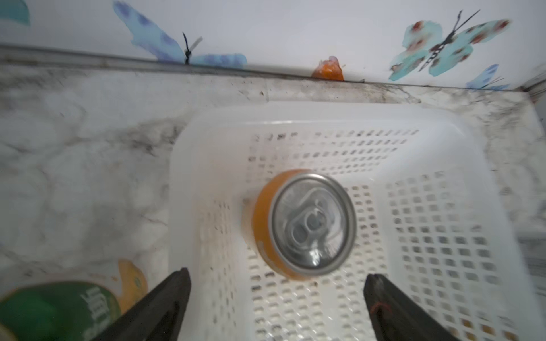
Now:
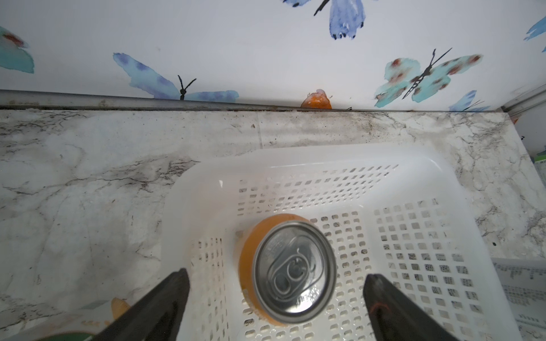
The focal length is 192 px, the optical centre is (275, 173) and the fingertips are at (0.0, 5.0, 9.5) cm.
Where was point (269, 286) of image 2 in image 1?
[287, 237]
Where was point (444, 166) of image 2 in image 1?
[467, 133]
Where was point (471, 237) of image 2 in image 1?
[492, 207]
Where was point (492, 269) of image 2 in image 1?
[511, 240]
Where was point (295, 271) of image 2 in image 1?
[313, 224]
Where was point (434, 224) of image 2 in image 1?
[452, 195]
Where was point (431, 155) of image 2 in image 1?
[455, 120]
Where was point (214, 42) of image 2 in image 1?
out of view
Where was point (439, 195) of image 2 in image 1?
[460, 164]
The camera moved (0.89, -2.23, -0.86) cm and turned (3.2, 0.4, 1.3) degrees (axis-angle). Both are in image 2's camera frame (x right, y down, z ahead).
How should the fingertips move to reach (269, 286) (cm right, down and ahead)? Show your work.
Same point in image 1: (287, 237)
Lens distortion: small, but non-square pixels can throw off triangulation
Depth by eye ≈ 10.8 cm
Right of the camera ≈ -0.3 cm
Down from the camera ≈ 5.9 cm
Offset = (right, down, depth) − fingertips = (-0.3, 5.9, 10.8) − (0.0, 5.0, 9.5) = (-0.3, 0.9, 1.3) cm
Is that point where the fingertips would close? maybe
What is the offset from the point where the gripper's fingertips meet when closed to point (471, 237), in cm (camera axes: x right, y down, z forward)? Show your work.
Same point in image 1: (492, 207)
Lens distortion: small, but non-square pixels can throw off triangulation
Depth by eye ≈ 17.3 cm
Right of the camera ≈ 17.7 cm
Down from the camera ≈ 5.3 cm
Offset = (right, down, depth) − fingertips = (17.7, 5.3, 17.3) − (0.0, 5.0, 9.5) = (17.7, 0.3, 7.8) cm
Is that point where the fingertips would close? no
